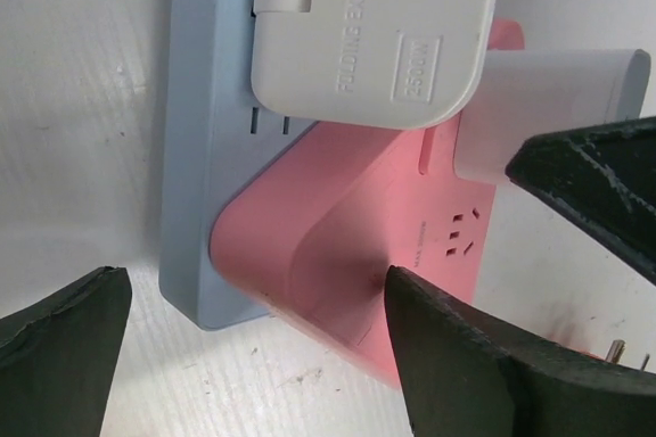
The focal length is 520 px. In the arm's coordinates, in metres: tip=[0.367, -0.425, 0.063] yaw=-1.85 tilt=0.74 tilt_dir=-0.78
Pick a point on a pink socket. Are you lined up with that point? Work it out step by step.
Pink socket: pixel (328, 247)
Where the gripper would land if lowered straight down: (252, 282)
Offset right in the picture: about 0.015 m
Offset up in the picture: about 0.013 m
Picture right, in the arm's axes = (cos(yaw), sin(yaw)) = (cos(-1.85), sin(-1.85)) = (-0.276, -0.961)
Picture up, in the arm's axes = (-sin(yaw), cos(yaw)) = (0.961, -0.276)
Move = offset right * picture right + offset up * picture up = 0.015 * (-0.276, -0.961) + 0.013 * (0.961, -0.276) = (0.008, -0.018) m
New position = tip + move = (0.367, -0.425) + (0.008, -0.018) = (0.375, -0.443) m
Distance to move = sqrt(0.008^2 + (-0.018)^2) = 0.01970 m
Lined up (within 0.02 m)? 0.01970 < 0.02, so yes
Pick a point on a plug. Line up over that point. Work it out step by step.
Plug: pixel (556, 99)
Where the gripper would land if lowered straight down: (252, 282)
Offset right in the picture: about 0.083 m
Offset up in the picture: about 0.051 m
Picture right, in the arm's axes = (cos(yaw), sin(yaw)) = (cos(-1.85), sin(-1.85)) = (-0.276, -0.961)
Picture up, in the arm's axes = (-sin(yaw), cos(yaw)) = (0.961, -0.276)
Move = offset right * picture right + offset up * picture up = 0.083 * (-0.276, -0.961) + 0.051 * (0.961, -0.276) = (0.026, -0.094) m
New position = tip + move = (0.367, -0.425) + (0.026, -0.094) = (0.393, -0.519) m
Distance to move = sqrt(0.026^2 + (-0.094)^2) = 0.098 m
Already lined up (within 0.02 m)? 0.098 >= 0.02, so no
